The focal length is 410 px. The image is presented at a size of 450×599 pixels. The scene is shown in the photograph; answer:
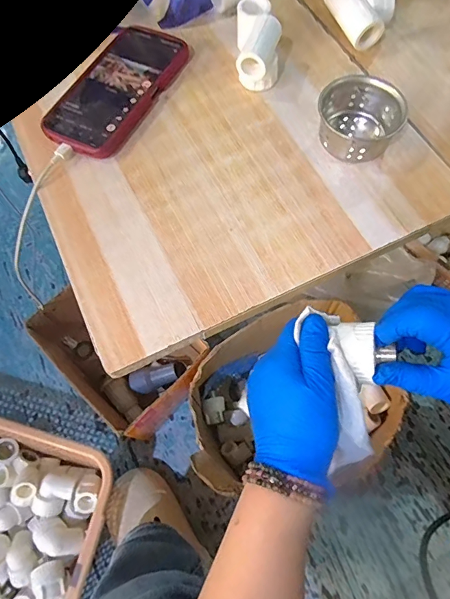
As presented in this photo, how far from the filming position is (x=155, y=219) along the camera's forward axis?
0.364 meters

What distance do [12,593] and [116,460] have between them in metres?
0.237

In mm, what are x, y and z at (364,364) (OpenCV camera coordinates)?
(97, 45, 286)

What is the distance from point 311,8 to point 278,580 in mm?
550

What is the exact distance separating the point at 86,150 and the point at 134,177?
0.052m

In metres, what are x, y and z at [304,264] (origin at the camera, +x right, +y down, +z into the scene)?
(0.066, -0.029, 0.341)

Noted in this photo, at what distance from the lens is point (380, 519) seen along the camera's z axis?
0.677 meters

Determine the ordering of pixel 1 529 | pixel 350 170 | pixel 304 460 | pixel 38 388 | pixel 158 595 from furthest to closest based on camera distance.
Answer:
pixel 38 388, pixel 1 529, pixel 350 170, pixel 158 595, pixel 304 460

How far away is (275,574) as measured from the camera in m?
0.241

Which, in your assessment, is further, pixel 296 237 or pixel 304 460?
pixel 296 237

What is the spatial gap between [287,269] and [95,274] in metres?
0.159

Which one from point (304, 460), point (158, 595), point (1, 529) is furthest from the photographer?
point (1, 529)

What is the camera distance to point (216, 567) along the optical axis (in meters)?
0.254

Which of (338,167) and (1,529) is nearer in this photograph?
(338,167)

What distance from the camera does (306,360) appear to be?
0.287 metres

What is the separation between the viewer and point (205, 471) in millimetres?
576

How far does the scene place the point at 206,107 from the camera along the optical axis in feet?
1.353

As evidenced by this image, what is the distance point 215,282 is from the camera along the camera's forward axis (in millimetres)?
337

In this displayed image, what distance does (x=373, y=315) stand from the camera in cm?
68.0

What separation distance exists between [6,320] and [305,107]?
0.741m

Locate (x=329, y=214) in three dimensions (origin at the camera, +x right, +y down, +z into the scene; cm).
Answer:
(9.1, -7.4, 36.0)

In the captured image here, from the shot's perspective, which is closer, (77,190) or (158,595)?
(158,595)

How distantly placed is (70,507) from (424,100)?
2.401 ft
